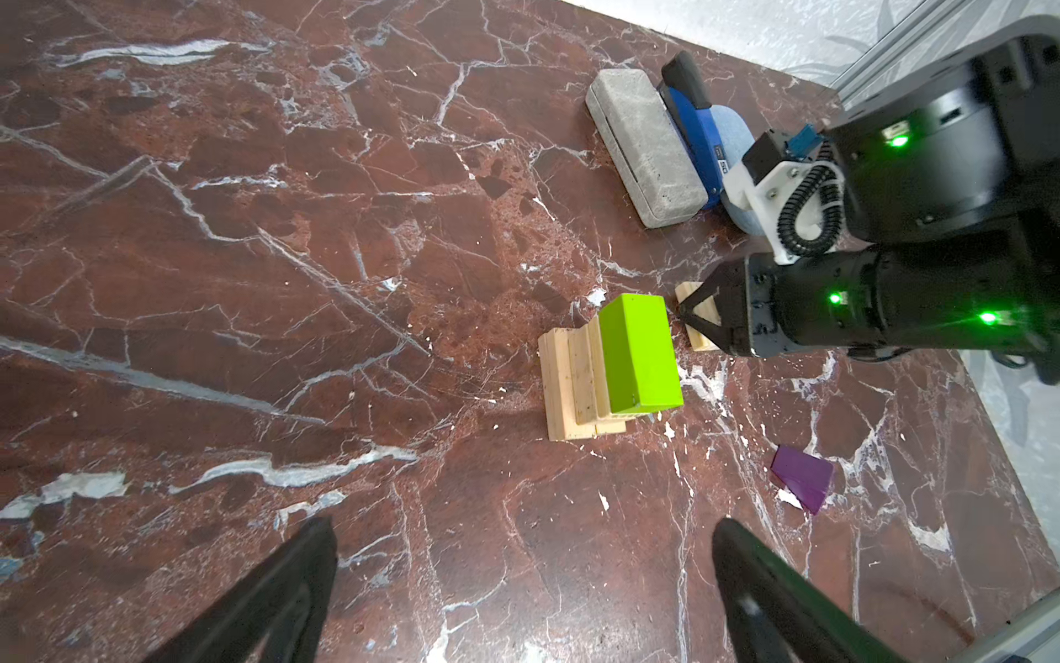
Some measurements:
Is the horizontal gap from the purple block at x=804, y=471 to the right edge bigger than half the image width? Answer: no
If the purple block at x=804, y=471 and the smooth lime-green block at x=635, y=323 were packed in a box in reverse order from how the photo shows them, which side would the smooth lime-green block at x=635, y=323 be on, right or left? Answer: right
Starting at the camera, which would the arm touch after the longer straight move, the purple block at x=804, y=471 or the smooth lime-green block at x=635, y=323? Answer: the purple block
